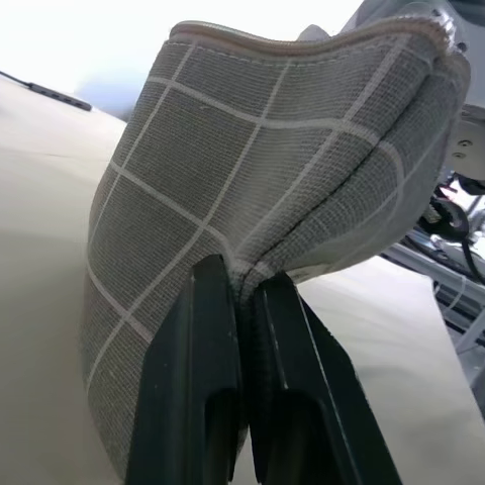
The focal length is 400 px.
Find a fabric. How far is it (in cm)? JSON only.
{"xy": [294, 162], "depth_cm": 8.9}
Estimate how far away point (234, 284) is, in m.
0.077
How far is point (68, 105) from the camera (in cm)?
56.4
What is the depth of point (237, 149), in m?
0.118
